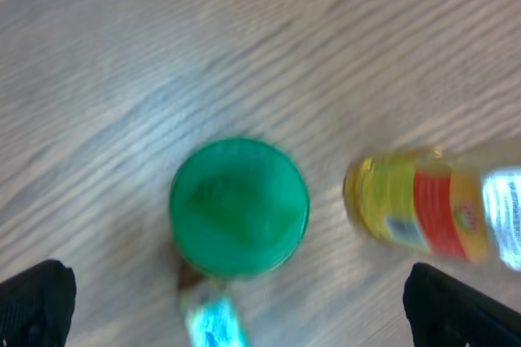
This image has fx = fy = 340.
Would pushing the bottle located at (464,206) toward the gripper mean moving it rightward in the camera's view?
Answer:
No
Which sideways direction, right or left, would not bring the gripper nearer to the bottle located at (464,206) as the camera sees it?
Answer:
Left
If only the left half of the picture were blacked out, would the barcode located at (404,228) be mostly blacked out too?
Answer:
No
